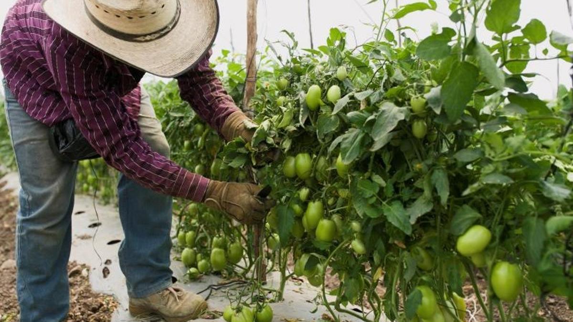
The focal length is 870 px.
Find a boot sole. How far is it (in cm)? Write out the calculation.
Position in the image: (167, 318)
Edges: (129, 312), (206, 310)
Size in the image = sqrt((206 - 129)^2 + (312 - 310)^2) = 77 px
Actual size ≈ 24.2 cm
Depth = focal length * actual size / size in the image = 870 * 24.2 / 77 = 273.4 cm
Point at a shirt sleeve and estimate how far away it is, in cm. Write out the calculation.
Position in the image: (113, 120)
Edges: (48, 40), (195, 200)
Size in the image = sqrt((195 - 48)^2 + (200 - 40)^2) = 217 px
Actual size ≈ 57.6 cm
Depth = focal length * actual size / size in the image = 870 * 57.6 / 217 = 230.9 cm
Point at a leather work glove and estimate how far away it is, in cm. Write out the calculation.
Position in the image: (238, 201)
Edges: (206, 191), (267, 211)
Size in the image = sqrt((267 - 206)^2 + (211 - 191)^2) = 64 px
Actual size ≈ 17.1 cm
Depth = focal length * actual size / size in the image = 870 * 17.1 / 64 = 232.5 cm
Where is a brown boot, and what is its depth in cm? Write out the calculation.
Position in the image: (169, 305)
Edges: (129, 306), (206, 305)
Size in the image = sqrt((206 - 129)^2 + (306 - 305)^2) = 77 px
Actual size ≈ 23.7 cm
Depth = focal length * actual size / size in the image = 870 * 23.7 / 77 = 267.8 cm
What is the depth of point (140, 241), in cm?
270.7
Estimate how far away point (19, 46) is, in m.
2.48
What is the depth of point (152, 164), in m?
2.30
